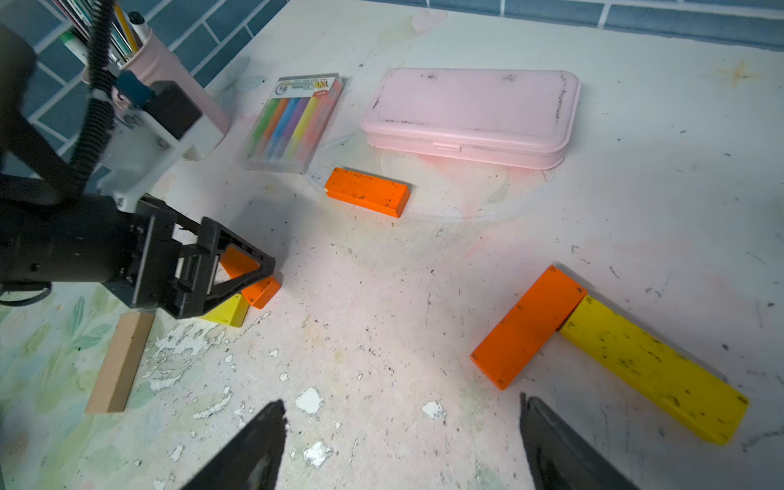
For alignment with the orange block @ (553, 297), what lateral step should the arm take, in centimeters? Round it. right 11 cm
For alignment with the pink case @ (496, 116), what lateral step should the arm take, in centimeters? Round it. right 9 cm
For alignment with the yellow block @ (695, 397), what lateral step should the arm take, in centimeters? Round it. right 17 cm
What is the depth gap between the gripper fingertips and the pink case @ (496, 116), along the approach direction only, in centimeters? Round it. 21 cm
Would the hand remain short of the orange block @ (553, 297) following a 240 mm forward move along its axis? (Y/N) N
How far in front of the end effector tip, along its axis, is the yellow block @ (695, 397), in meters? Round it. 0.05 m
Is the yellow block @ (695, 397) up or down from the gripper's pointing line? down
